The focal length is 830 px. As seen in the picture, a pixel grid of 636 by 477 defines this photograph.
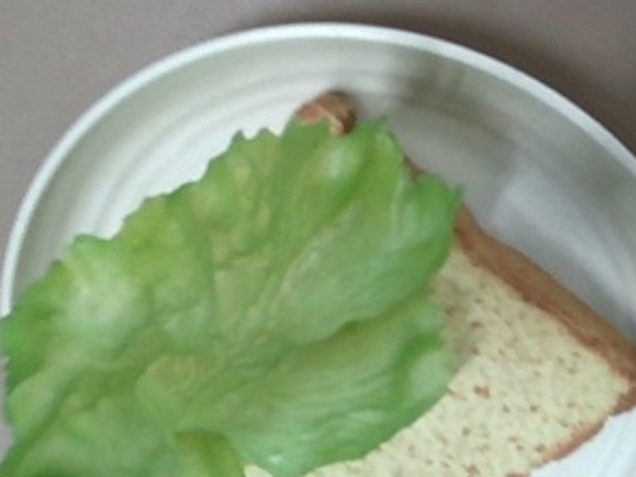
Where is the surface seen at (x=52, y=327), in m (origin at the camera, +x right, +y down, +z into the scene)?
(-0.043, 0.015, 0.142)

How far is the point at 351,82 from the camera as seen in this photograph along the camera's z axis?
0.674 feet

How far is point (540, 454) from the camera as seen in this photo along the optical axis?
0.738ft

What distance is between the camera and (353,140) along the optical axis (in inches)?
5.91

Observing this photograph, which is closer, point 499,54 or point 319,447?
point 319,447

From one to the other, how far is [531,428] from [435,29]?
10.9 centimetres

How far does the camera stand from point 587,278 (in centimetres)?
21.6

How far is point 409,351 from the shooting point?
15.2cm

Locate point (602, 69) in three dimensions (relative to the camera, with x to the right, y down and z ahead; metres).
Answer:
(0.072, -0.043, 0.203)

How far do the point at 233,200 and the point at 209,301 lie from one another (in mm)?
18

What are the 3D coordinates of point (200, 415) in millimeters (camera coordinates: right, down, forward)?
(-19, 30, 144)

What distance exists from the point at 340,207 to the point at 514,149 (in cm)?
7.7

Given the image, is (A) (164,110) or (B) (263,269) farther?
(A) (164,110)

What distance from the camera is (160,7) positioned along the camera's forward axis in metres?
0.23

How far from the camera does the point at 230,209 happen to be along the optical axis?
0.15m

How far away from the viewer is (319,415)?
151 mm

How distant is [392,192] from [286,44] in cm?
6.4

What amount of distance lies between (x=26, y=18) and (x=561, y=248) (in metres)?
0.16

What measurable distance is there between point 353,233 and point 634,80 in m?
0.10

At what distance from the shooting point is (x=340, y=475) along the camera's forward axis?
24.2cm

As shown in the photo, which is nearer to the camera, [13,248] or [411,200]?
[411,200]
